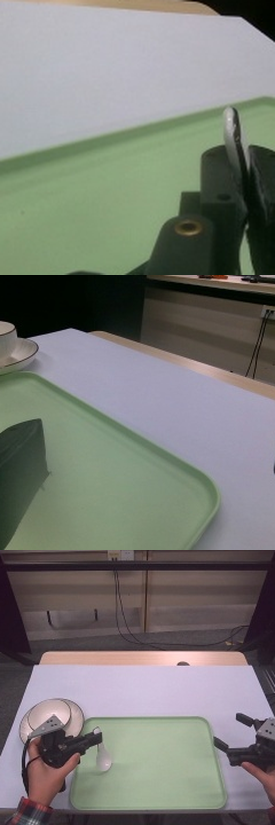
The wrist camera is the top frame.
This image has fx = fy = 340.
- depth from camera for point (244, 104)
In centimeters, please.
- Around 35.9 cm.
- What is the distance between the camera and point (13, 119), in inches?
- Roughly 10.2 in.
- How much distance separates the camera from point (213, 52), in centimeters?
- It's about 47.0 cm away.
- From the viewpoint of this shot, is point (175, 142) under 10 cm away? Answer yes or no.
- No
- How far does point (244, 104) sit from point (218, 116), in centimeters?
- My estimate is 4.7 cm.
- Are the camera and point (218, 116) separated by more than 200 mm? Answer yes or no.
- Yes
